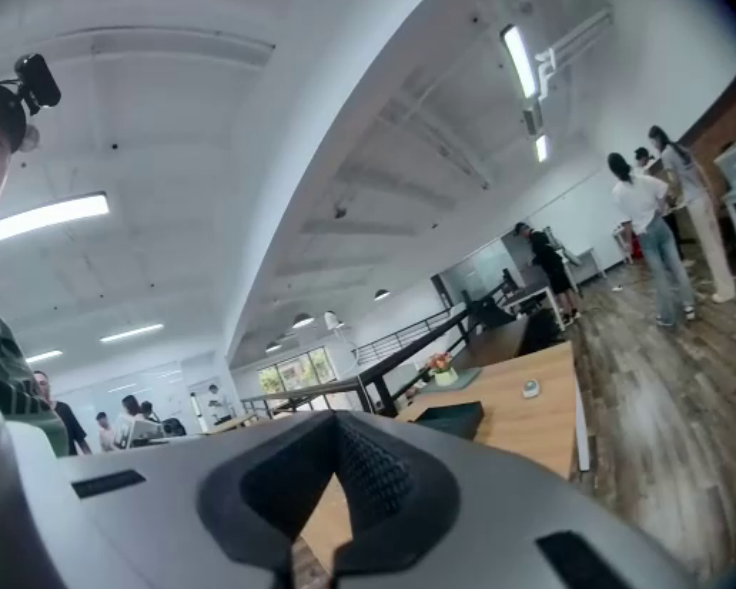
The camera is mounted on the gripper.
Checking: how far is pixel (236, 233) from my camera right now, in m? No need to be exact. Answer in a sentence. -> The depth is 2.3 m.
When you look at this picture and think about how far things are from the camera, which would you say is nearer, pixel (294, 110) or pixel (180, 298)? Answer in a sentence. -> Pixel (294, 110) is closer to the camera.
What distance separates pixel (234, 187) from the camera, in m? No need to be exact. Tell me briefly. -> Approximately 2.0 m.
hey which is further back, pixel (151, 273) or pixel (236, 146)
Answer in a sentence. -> Pixel (151, 273) is more distant.
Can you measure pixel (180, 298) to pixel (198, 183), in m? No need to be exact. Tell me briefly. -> 3.3 m or so.
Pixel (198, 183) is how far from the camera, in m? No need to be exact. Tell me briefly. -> Roughly 2.0 m from the viewpoint.
